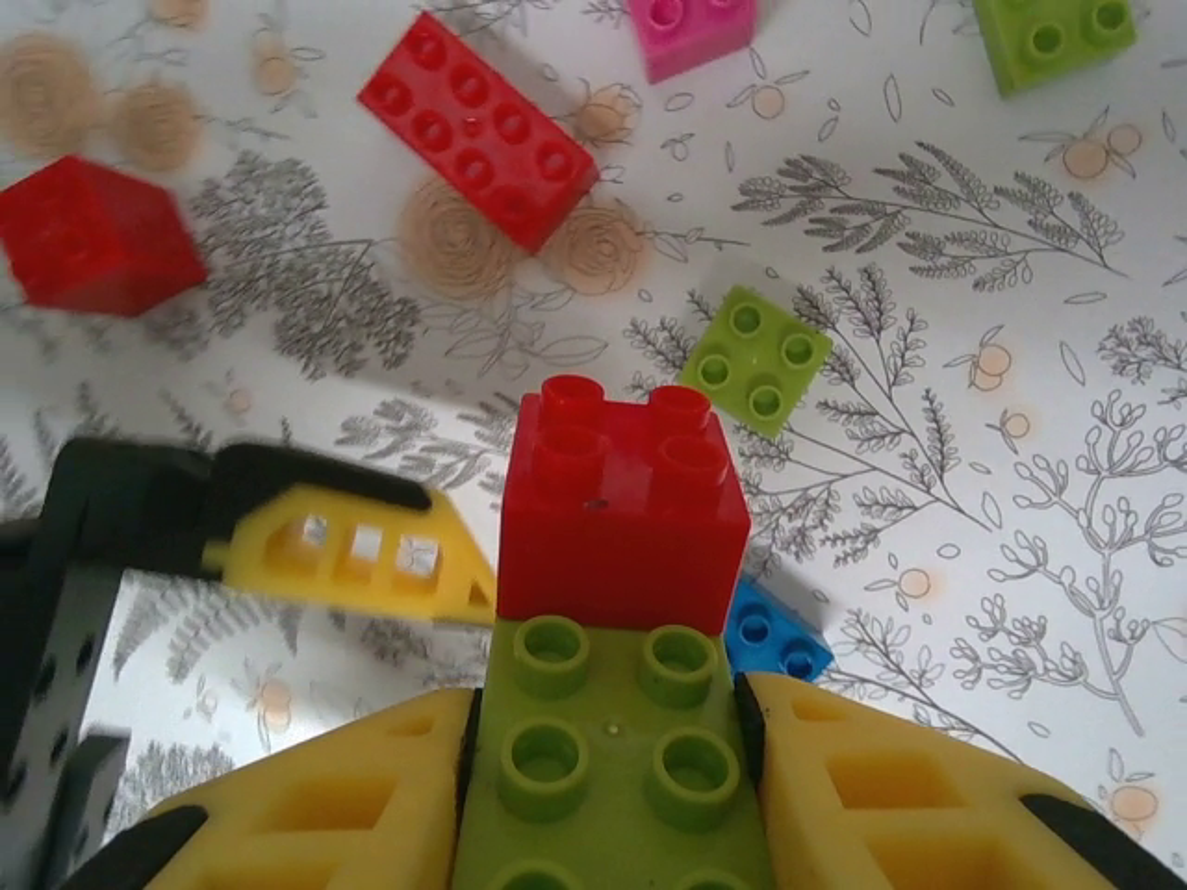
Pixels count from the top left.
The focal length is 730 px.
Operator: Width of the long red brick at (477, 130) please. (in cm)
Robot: 3.1 centimeters.
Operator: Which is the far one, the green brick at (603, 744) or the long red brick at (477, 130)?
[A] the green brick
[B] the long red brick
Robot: B
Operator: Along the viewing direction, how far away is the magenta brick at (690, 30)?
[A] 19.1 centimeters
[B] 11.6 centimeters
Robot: A
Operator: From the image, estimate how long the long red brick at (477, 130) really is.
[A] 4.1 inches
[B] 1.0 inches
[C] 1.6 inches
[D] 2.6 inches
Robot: D
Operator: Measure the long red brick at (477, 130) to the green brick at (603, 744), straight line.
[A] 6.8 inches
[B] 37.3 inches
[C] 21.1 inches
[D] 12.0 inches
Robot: A
